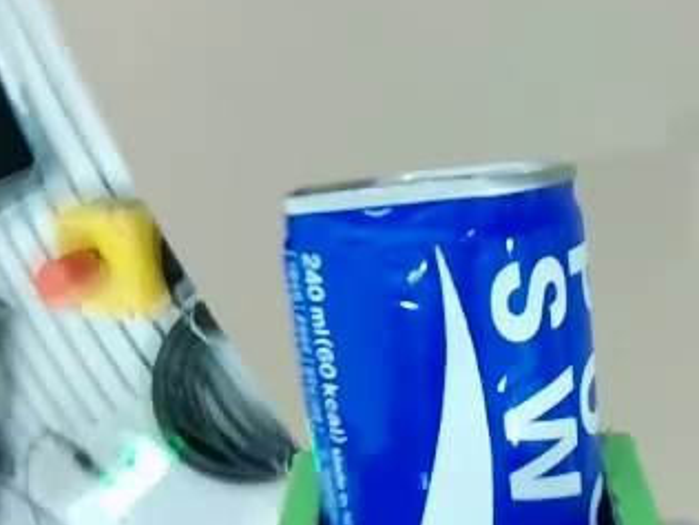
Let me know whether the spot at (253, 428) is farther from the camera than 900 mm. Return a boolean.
False
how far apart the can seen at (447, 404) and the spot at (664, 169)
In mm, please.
240 mm
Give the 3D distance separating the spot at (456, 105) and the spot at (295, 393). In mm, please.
172 mm
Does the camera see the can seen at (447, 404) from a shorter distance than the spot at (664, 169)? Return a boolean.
True
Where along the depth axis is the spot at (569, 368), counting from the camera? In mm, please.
116 mm
